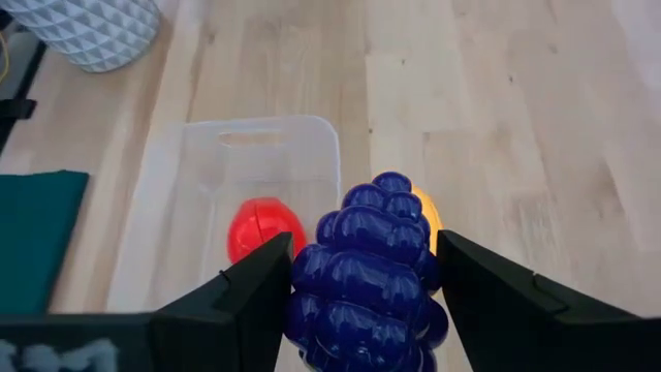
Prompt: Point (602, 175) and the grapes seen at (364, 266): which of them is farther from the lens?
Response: Measured from the camera, the farther of point (602, 175) and the grapes seen at (364, 266) is point (602, 175).

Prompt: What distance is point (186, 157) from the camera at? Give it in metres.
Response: From where the picture was taken, point (186, 157) is about 0.343 metres away.

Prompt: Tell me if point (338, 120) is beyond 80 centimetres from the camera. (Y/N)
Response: N

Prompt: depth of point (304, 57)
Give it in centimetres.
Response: From the viewpoint of this photo, point (304, 57) is 36.9 centimetres away.

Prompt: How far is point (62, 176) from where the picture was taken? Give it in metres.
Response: Seen from the camera, point (62, 176) lies at a depth of 0.344 metres.

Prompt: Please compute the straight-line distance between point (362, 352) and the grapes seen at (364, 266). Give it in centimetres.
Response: A string stretched from point (362, 352) to the grapes seen at (364, 266) would measure 2.1 centimetres.

